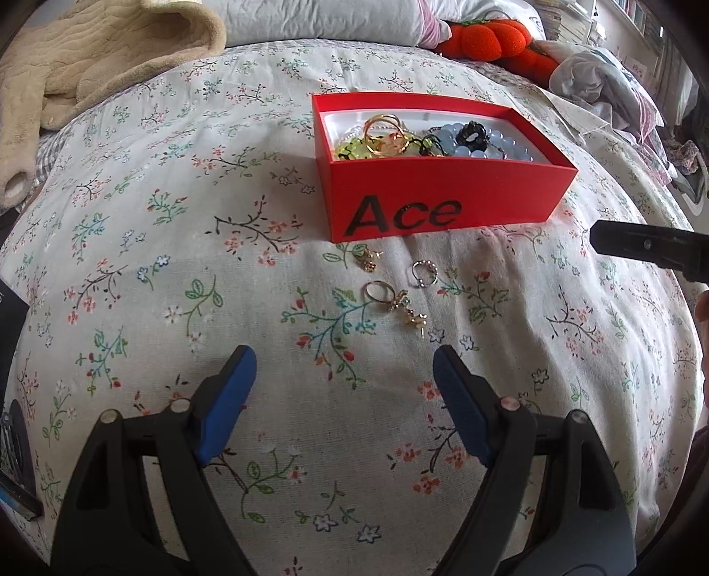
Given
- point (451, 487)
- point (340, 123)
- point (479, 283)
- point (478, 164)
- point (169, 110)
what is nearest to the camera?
point (451, 487)

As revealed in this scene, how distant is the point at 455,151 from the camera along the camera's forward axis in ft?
0.483

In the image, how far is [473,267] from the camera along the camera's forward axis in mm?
148

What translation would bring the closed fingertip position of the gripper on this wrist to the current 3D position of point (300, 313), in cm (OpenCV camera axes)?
(-2.0, -1.8, 0.0)

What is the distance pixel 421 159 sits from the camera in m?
0.115

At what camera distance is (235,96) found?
30.3cm

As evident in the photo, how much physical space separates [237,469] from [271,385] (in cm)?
4.2

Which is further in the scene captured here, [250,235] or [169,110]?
[169,110]

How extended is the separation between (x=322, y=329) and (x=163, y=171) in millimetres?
197

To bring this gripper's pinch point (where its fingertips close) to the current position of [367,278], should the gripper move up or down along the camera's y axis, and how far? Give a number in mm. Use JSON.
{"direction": "up", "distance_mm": 36}

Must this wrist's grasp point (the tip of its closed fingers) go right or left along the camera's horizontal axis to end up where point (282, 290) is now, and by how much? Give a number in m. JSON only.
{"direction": "left", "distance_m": 0.030}

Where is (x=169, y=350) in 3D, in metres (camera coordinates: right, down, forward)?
(-0.085, 0.035, 0.112)

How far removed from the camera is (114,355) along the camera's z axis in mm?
103

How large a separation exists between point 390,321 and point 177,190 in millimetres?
179

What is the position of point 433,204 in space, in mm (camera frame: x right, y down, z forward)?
(51, -42, 143)

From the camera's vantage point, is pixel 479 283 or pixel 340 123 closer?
pixel 479 283

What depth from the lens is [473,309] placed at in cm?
13.6

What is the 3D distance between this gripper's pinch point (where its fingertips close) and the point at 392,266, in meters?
0.055

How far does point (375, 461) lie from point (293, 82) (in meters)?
0.419

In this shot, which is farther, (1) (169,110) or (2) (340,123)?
(1) (169,110)

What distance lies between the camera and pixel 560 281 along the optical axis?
14.3 cm

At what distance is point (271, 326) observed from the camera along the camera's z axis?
12.6 cm

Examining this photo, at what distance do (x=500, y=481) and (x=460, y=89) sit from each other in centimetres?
49.8

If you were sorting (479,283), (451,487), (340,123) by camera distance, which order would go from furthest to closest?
(340,123)
(479,283)
(451,487)

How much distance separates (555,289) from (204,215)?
23.4 cm

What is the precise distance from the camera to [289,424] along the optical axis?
0.330 ft

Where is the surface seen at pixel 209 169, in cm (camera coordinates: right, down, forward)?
(-10.7, -8.8, 18.8)
